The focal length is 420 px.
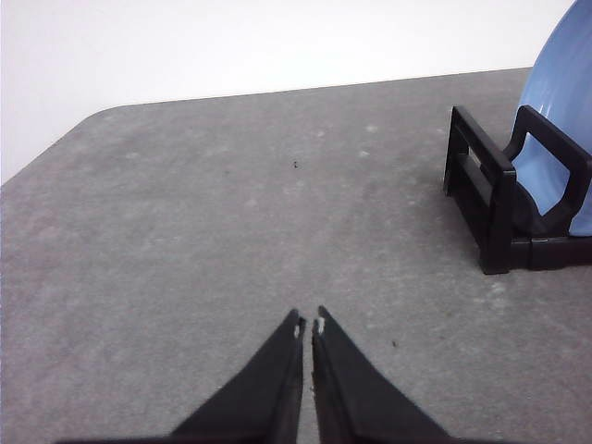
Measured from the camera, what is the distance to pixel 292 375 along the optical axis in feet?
0.289

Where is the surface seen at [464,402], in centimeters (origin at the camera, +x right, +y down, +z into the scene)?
(8.1, 9.4, 21.8)

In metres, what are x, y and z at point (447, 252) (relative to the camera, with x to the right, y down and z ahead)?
(0.105, 0.024, 0.317)

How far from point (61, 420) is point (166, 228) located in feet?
0.604

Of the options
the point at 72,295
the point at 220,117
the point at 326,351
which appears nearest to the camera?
the point at 326,351

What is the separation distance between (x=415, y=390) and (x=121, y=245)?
0.273m

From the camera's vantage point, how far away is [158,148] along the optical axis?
1.809 feet

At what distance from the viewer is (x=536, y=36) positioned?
654 millimetres

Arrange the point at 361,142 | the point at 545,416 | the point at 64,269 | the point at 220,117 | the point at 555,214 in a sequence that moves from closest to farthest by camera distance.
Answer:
the point at 545,416, the point at 555,214, the point at 64,269, the point at 361,142, the point at 220,117

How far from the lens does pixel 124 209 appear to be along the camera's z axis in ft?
1.392

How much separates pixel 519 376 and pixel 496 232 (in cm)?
9.3

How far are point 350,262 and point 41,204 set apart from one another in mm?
347

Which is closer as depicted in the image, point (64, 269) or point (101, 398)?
point (101, 398)

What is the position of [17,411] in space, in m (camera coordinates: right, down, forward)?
(-0.167, 0.109, 0.241)

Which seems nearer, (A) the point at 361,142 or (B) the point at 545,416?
(B) the point at 545,416

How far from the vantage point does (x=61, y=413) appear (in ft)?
0.777

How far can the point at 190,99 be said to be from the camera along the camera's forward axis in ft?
2.355

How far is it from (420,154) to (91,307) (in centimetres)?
34.5

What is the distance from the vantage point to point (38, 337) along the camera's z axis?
289 millimetres

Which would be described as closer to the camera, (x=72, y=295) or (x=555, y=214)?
(x=555, y=214)

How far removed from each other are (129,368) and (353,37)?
0.578 metres

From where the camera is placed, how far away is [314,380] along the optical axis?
10.8 cm

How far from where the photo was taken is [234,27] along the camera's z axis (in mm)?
653
